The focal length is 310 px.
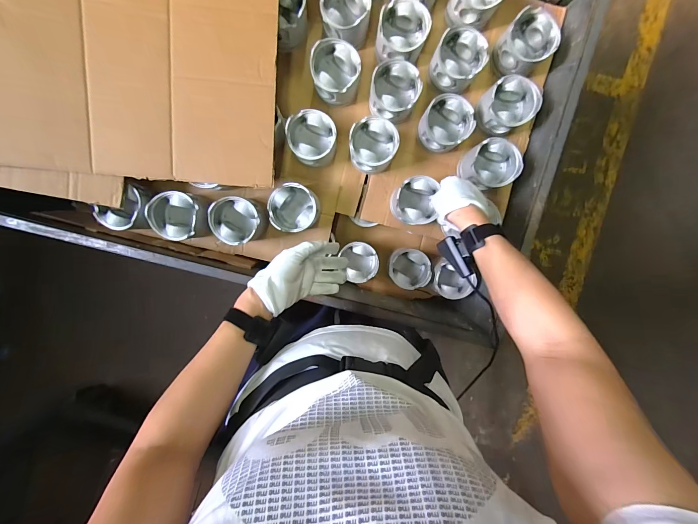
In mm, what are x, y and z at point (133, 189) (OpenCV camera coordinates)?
(-405, -136, 581)

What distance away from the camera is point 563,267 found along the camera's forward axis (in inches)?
49.55

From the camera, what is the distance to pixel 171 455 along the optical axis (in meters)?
0.313

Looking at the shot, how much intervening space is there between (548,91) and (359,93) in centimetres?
38.1

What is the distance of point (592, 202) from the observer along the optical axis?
4.016 ft

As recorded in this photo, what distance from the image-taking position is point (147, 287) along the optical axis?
4.781ft

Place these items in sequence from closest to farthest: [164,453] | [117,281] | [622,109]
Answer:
[164,453]
[622,109]
[117,281]

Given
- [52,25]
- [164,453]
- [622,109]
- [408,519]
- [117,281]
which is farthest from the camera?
[117,281]

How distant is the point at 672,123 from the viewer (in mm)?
1267

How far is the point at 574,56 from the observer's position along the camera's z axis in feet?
1.832

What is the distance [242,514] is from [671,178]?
6.243ft

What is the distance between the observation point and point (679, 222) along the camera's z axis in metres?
1.344

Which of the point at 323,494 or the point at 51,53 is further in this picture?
the point at 51,53

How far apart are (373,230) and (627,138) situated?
116.9 centimetres

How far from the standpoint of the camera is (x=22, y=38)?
0.490 metres

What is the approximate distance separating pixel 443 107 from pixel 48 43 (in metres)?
0.679

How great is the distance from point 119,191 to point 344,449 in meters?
0.605

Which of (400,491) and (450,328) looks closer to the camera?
(400,491)

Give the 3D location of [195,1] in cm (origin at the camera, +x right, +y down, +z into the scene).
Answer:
(-24.8, -42.0, 49.4)

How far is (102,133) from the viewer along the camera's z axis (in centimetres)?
54.5

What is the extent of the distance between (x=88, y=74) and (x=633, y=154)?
1.931 meters

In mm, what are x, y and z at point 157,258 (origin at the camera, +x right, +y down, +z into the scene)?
(-359, -6, 581)

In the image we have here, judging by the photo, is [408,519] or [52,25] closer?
[408,519]
